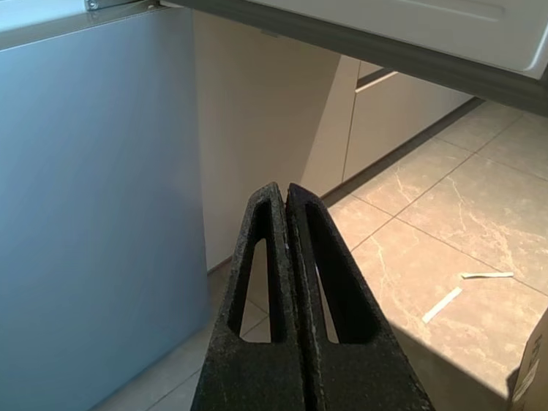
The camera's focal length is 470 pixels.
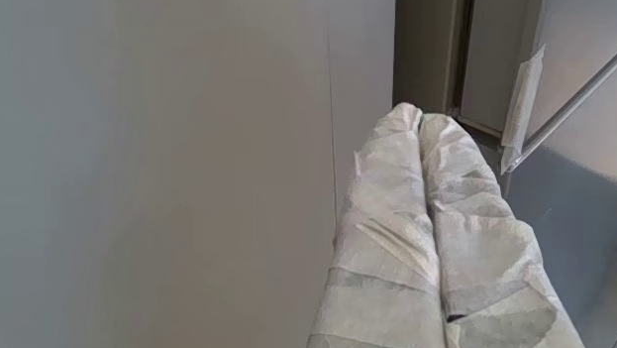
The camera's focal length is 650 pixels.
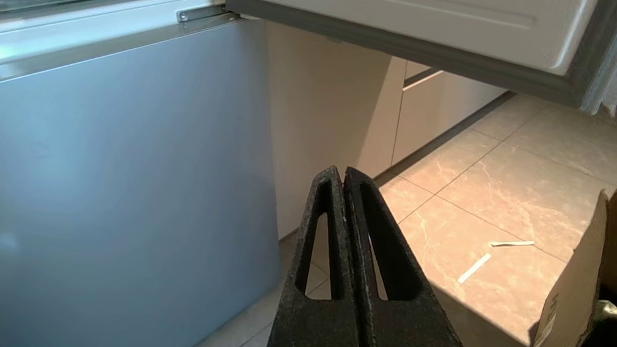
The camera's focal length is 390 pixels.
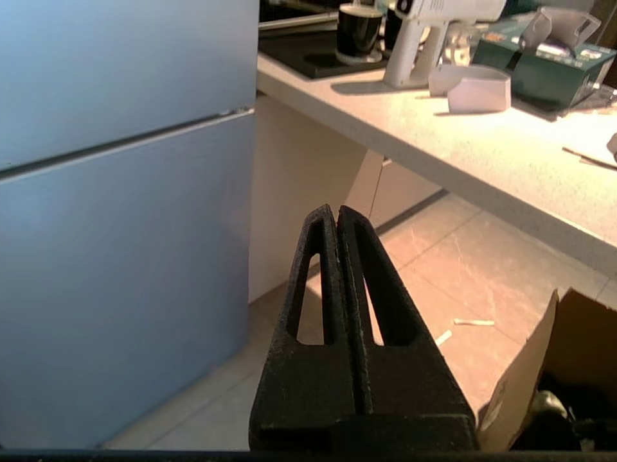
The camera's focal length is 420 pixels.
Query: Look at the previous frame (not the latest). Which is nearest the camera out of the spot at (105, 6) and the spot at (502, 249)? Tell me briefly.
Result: Pretty sure it's the spot at (105, 6).
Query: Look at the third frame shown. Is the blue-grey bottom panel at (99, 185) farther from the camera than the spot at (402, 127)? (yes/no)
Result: no
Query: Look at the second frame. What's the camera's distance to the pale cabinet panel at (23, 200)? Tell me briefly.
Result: I'd say 26.8 centimeters.
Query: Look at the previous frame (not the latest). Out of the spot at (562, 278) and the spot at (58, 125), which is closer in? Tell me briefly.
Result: Going with the spot at (58, 125).
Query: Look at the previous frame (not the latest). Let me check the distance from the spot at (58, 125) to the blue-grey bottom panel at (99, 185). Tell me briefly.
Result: approx 11.6 centimeters
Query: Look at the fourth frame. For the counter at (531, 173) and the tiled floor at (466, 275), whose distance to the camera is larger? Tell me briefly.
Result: Farther: the tiled floor
